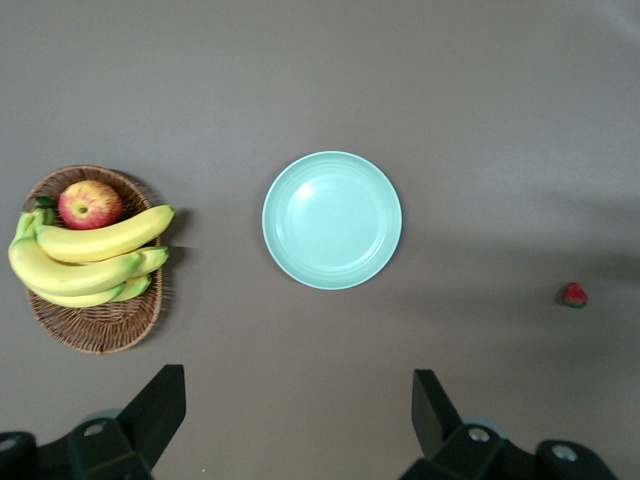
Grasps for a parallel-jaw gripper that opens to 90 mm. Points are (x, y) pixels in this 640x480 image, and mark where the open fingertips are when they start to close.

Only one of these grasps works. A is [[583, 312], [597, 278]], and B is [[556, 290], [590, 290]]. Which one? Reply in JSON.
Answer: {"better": "B", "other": "slips"}

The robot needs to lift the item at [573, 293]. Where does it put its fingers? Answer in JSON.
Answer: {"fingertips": [[564, 309], [581, 279]]}

